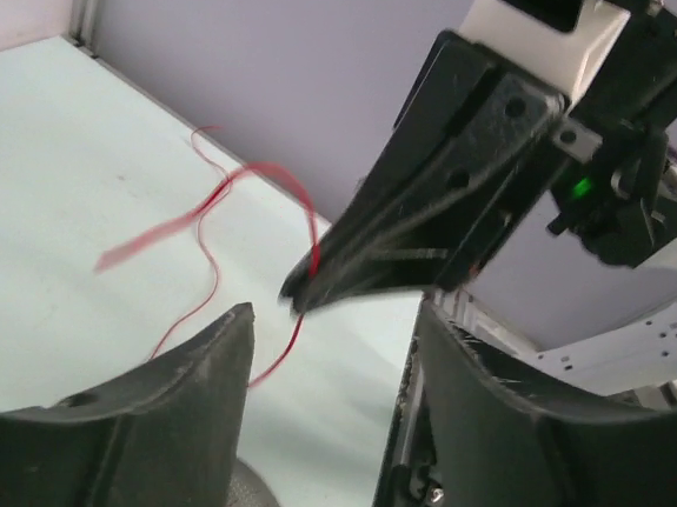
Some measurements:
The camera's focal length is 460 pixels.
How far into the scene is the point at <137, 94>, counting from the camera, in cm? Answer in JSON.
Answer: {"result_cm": 71.8}
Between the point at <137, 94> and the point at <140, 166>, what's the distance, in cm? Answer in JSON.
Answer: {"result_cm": 16.2}
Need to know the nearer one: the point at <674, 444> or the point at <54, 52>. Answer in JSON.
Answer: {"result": "point at <674, 444>"}
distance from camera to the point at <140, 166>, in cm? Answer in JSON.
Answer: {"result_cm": 63.1}
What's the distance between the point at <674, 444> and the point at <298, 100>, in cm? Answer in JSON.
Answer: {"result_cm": 74.5}
